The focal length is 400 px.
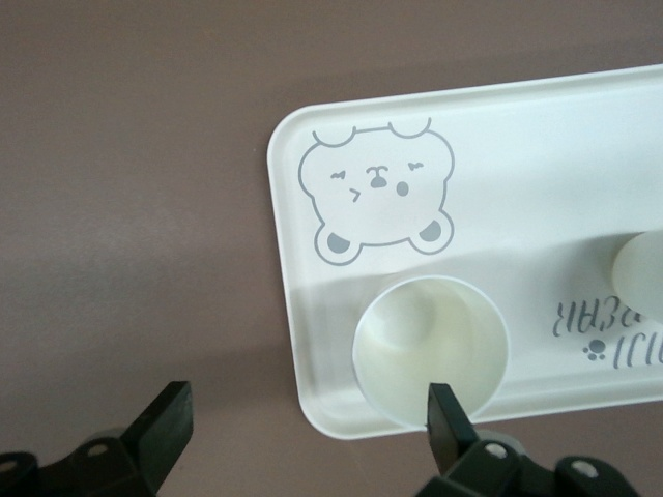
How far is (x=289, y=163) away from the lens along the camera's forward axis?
264 mm

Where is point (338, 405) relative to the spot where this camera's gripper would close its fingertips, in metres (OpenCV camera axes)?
(0.013, 0.043, 0.113)

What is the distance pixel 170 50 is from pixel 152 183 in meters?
0.09

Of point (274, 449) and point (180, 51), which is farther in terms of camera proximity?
point (274, 449)

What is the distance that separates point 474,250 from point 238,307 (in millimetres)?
165

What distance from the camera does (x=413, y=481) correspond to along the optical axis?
286 mm

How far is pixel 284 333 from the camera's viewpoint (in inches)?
10.89

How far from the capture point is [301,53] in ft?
0.86

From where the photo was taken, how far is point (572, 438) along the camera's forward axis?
28.4cm

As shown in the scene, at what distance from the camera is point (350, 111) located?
0.855ft

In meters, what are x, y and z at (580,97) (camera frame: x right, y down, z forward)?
(0.163, -0.103, 0.264)

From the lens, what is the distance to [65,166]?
0.874 feet

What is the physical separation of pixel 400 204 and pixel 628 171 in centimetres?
15.6

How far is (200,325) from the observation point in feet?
0.91

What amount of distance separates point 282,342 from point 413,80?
19.7 cm

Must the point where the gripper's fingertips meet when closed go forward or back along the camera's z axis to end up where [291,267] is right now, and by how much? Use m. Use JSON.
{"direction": "forward", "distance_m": 0.105}

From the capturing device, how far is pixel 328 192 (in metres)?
0.27

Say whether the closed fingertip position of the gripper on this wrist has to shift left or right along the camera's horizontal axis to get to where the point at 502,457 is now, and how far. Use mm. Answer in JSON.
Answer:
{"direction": "right", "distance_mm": 53}

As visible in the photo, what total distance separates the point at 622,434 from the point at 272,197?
296 mm

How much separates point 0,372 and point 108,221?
13.2cm

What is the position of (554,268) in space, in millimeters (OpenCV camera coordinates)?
(151, 11, 273)

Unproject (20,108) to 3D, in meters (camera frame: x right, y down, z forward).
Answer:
(-0.208, -0.096, 0.263)

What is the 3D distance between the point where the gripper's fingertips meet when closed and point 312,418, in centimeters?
11.6
